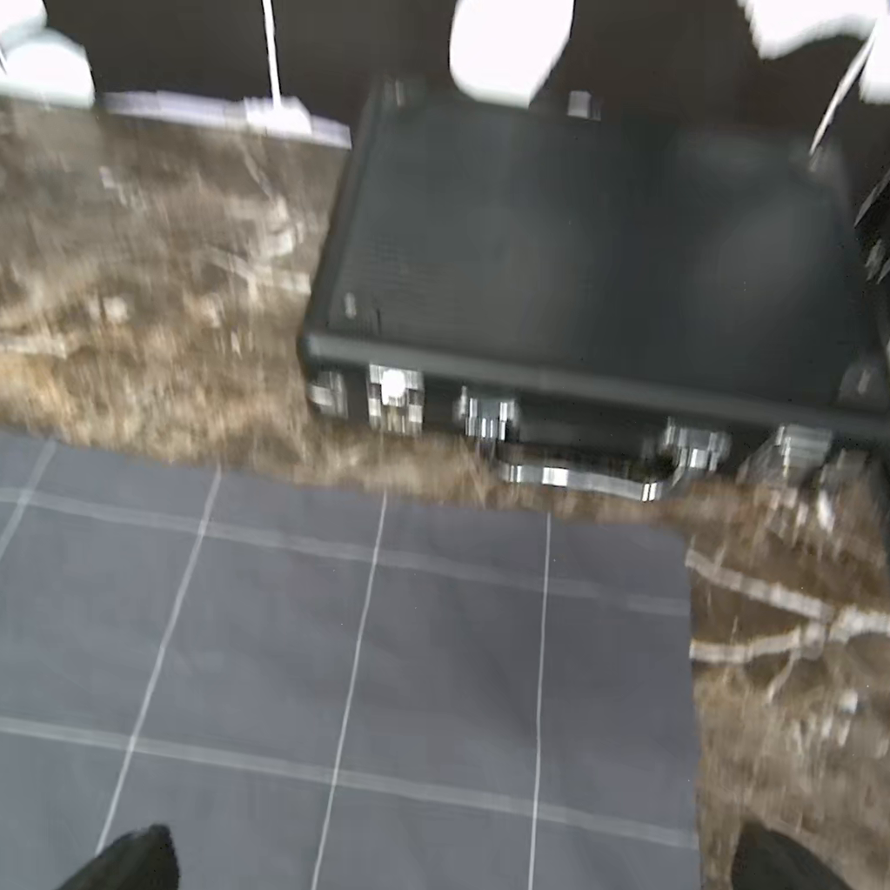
Input: What is the lateral distance, with direction, from the gripper tips to the black latched case near column 596, row 255 in mm? No need to be exact.
Output: 77 millimetres right.
Input: Do I correct left or right to get aligned with the pillowcase near column 161, row 661?
Output: Left.
Input: Work out how far the pillowcase near column 161, row 661 is from the camera's viewpoint. I need it in mm. No need to be exact.
Output: About 267 millimetres.
Input: How far should I advance the hand so its fingertips are level with the black latched case near column 596, row 255 in mm? No need to be exact.
Output: About 274 millimetres.
